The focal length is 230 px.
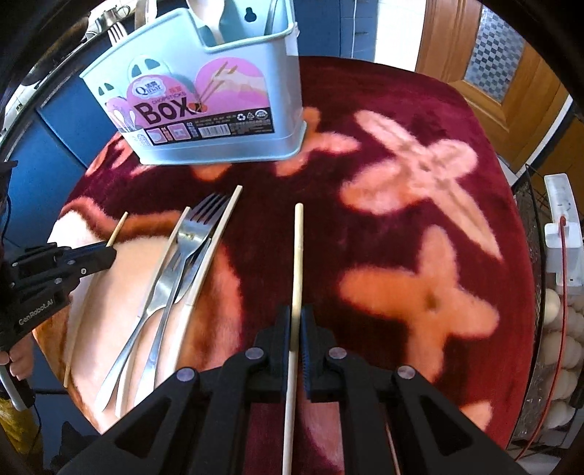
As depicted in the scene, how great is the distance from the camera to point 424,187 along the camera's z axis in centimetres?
14.9

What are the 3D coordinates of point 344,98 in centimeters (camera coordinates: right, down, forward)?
(5.8, -17.5, 20.4)

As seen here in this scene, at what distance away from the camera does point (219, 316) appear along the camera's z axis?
0.123m

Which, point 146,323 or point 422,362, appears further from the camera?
point 146,323

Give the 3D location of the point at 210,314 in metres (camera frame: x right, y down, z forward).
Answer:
(-0.049, 0.036, 0.123)

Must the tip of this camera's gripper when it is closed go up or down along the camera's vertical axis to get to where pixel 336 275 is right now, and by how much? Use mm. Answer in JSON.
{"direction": "up", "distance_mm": 24}

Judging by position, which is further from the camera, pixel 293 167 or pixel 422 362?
pixel 293 167

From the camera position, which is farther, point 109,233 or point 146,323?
point 109,233

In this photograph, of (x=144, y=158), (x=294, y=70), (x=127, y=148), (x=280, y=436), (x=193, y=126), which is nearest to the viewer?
(x=280, y=436)

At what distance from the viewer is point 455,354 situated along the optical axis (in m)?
0.097

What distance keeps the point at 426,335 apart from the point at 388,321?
26 mm

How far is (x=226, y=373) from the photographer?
0.066 m

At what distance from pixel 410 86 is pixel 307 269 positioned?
0.304 meters

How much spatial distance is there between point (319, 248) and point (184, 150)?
151mm

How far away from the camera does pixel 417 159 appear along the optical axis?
16.1cm

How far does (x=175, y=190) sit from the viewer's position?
0.548 feet

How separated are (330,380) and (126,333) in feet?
0.473

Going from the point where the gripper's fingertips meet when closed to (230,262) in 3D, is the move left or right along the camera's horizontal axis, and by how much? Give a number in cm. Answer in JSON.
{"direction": "left", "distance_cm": 3.9}

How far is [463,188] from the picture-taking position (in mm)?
147

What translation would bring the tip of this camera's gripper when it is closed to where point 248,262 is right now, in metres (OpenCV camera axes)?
(-0.028, -0.031, 0.004)

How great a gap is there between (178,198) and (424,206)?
0.627 ft

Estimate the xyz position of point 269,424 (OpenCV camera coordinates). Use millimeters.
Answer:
(-13, 94, 96)

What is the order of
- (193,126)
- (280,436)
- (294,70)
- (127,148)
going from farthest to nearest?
(127,148) → (193,126) → (294,70) → (280,436)

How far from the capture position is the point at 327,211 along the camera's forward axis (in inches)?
5.70

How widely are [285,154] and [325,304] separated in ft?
0.407

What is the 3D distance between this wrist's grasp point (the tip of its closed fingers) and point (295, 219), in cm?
5.9

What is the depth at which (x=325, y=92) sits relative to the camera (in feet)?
0.694
